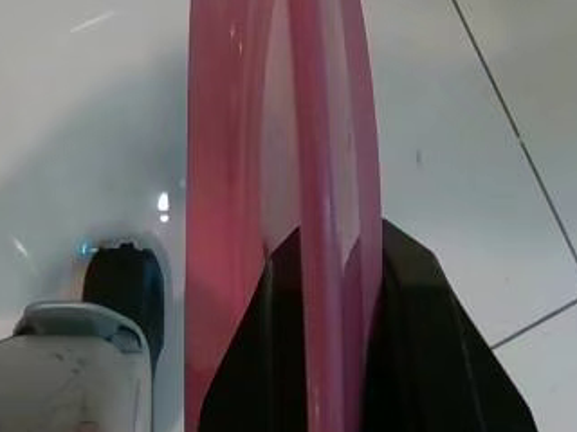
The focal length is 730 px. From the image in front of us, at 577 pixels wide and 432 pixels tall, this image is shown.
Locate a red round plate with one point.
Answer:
(276, 92)

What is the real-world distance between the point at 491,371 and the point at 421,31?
2.179 ft

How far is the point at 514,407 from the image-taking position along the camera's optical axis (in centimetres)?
7.4

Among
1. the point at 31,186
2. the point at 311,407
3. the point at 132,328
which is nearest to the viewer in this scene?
the point at 311,407

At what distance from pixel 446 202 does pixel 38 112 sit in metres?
0.393

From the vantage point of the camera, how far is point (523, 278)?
0.711 m

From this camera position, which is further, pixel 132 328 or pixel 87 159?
pixel 87 159

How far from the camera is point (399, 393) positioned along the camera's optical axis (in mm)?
74

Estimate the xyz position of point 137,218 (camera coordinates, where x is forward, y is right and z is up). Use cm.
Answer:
(66.3, -13.8, -0.2)

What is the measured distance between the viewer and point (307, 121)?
0.220 feet

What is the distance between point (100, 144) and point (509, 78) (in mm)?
388

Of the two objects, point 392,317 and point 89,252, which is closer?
point 392,317

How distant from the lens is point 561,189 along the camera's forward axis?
2.285ft

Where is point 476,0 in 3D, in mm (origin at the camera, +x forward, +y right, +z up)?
(679, 179, 205)

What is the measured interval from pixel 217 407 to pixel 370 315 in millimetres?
20

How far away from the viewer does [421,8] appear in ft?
2.283

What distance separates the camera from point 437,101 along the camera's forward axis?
71.1 centimetres

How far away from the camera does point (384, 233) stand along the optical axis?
0.092m
